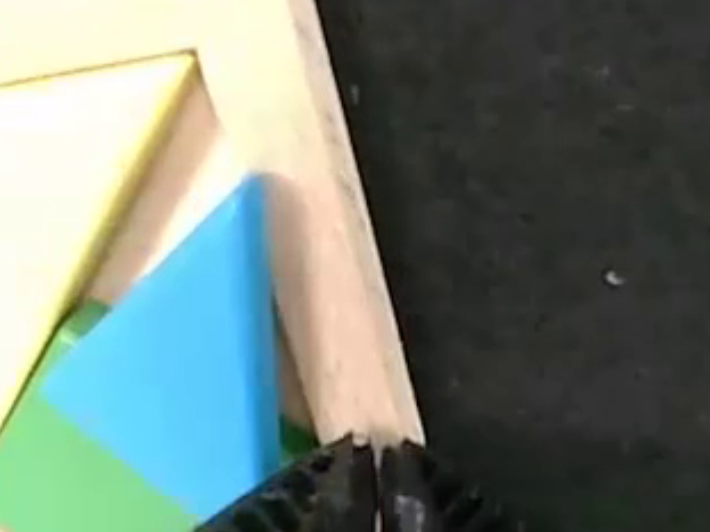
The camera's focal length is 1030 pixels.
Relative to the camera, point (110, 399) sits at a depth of 0.132 m.
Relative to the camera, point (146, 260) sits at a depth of 0.128 m.
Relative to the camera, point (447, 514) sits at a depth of 0.114 m.
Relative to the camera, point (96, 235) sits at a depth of 0.126 m.
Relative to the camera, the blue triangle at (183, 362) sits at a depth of 0.125 m.
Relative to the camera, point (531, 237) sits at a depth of 0.122 m.
